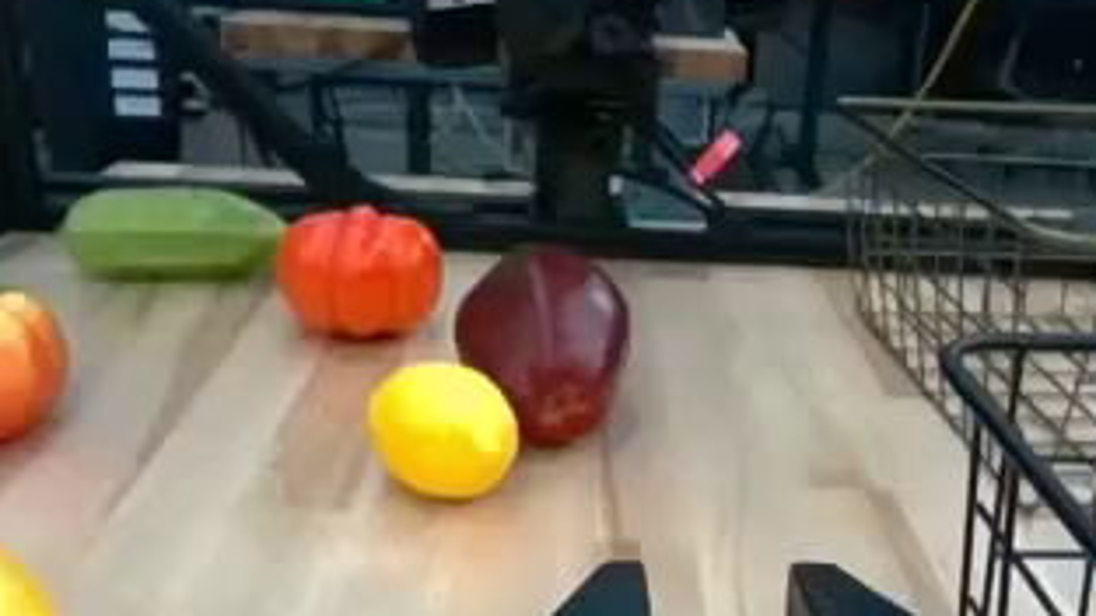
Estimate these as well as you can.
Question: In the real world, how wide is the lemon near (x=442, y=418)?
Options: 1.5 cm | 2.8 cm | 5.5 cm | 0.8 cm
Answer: 5.5 cm

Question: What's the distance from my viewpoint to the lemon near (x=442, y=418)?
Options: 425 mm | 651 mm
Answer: 425 mm

